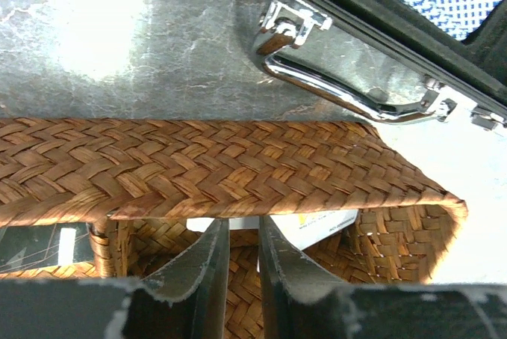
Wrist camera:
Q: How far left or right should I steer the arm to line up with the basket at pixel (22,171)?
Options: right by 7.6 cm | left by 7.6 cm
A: left by 7.6 cm
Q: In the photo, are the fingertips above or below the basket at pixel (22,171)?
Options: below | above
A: below
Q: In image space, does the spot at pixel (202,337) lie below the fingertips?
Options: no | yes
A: yes
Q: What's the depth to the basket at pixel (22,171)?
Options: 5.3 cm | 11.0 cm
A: 11.0 cm
